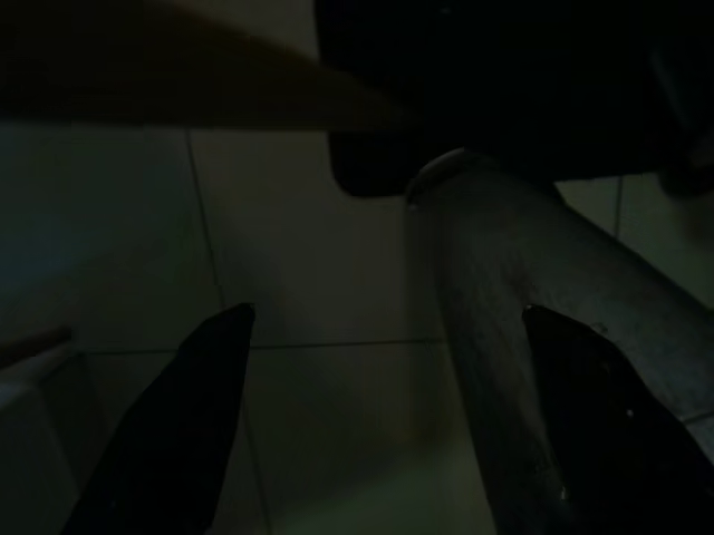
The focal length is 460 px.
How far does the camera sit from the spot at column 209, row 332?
3.8 inches
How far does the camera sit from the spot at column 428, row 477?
31.3 inches
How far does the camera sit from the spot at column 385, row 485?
32.0 inches
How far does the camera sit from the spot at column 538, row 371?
4.2 inches
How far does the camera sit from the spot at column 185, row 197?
25.0 inches
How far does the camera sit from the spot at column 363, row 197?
23.9 inches
